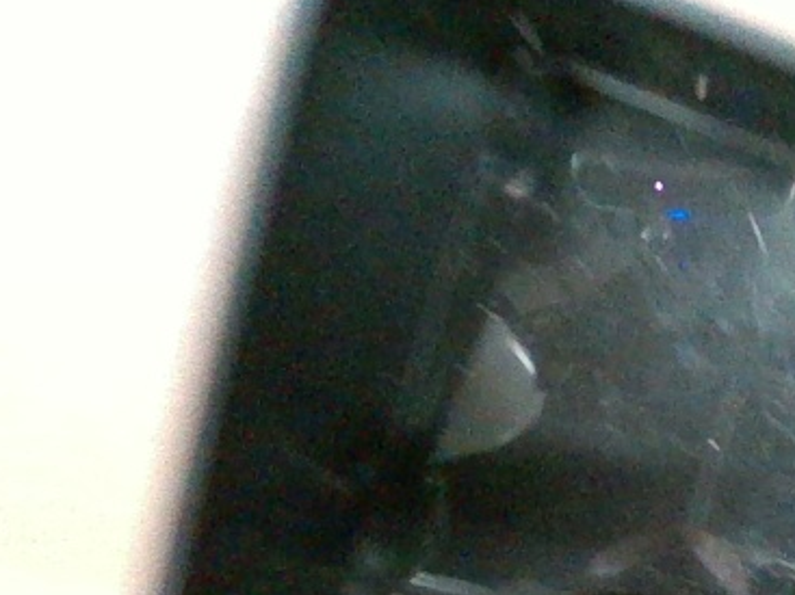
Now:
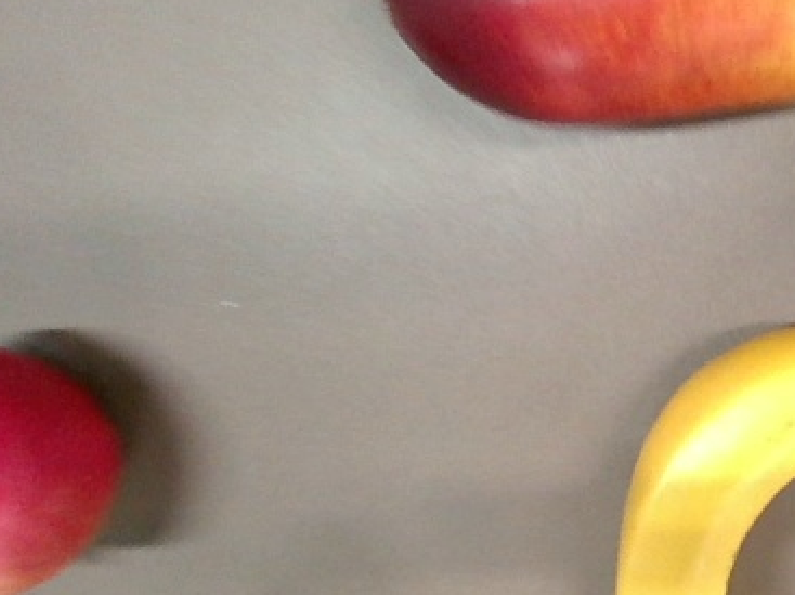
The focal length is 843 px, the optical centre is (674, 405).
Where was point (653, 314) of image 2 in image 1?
out of view
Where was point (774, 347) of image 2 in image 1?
out of view
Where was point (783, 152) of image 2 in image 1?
out of view
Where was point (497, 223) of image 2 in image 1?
out of view
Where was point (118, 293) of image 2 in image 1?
out of view
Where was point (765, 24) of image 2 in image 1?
out of view
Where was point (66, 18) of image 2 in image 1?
out of view
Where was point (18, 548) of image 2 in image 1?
out of view
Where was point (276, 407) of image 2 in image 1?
out of view
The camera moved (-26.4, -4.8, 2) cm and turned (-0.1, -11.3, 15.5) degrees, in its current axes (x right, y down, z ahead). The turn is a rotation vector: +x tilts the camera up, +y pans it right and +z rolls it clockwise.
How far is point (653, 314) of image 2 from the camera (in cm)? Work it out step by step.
In image 1: out of view, so can't triangulate
Depth by eye ~ 24.6 cm
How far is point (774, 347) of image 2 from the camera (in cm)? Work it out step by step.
In image 1: out of view, so can't triangulate
Depth by eye ~ 22.1 cm
